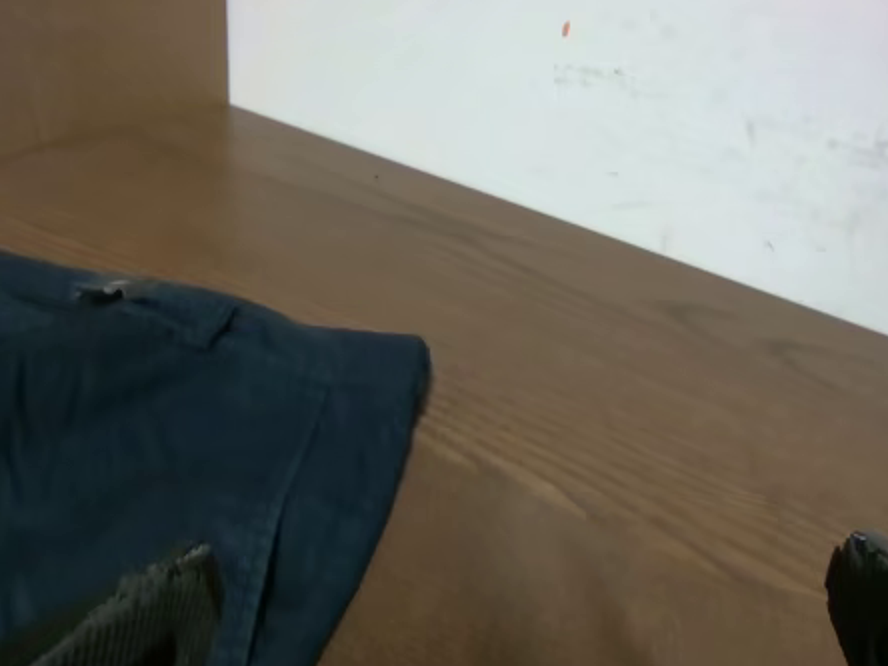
| the navy cloth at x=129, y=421 sideways correction (meters) | 0.182 to the left |
| tool tip to the navy cloth along axis (meters) | 0.178 |
